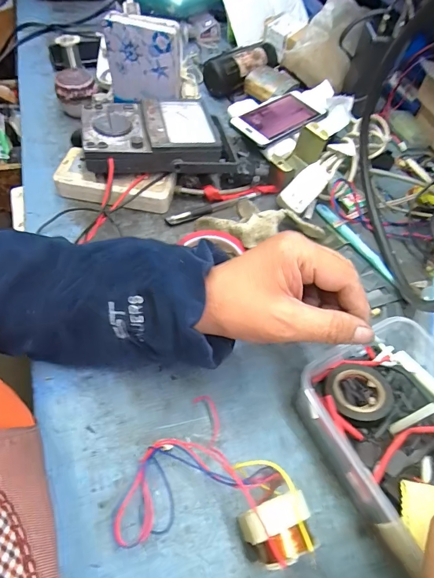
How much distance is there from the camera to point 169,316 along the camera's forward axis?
252mm

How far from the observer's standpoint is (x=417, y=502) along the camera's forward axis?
0.877 feet

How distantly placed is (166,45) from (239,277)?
1.225 feet

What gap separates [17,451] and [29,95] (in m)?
0.639

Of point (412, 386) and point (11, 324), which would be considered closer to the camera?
point (11, 324)

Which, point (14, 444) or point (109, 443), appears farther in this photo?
point (109, 443)

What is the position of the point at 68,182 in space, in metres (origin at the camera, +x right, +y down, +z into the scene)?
(-0.190, -0.136, 0.466)

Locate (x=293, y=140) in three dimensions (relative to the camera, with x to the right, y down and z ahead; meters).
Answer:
(0.115, -0.223, 0.546)

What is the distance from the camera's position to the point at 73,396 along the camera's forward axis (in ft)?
1.125

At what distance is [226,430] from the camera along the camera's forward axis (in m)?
0.336

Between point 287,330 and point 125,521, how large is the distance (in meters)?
0.203

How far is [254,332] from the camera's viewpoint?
0.838ft

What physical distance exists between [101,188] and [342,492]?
425 mm

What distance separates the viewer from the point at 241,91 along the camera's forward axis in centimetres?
65.5

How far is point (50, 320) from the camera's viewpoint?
29.7cm

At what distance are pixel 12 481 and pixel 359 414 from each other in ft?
0.853

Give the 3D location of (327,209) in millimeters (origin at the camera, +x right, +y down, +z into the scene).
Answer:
(150, -108, 494)

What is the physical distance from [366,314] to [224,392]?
159mm

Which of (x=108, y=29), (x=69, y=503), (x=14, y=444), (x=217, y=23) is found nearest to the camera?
(x=14, y=444)

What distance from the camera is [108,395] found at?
0.345 m

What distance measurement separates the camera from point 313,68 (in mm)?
603

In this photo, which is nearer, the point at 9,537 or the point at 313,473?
the point at 9,537

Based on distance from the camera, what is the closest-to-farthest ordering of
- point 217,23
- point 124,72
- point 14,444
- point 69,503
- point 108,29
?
1. point 14,444
2. point 69,503
3. point 108,29
4. point 124,72
5. point 217,23
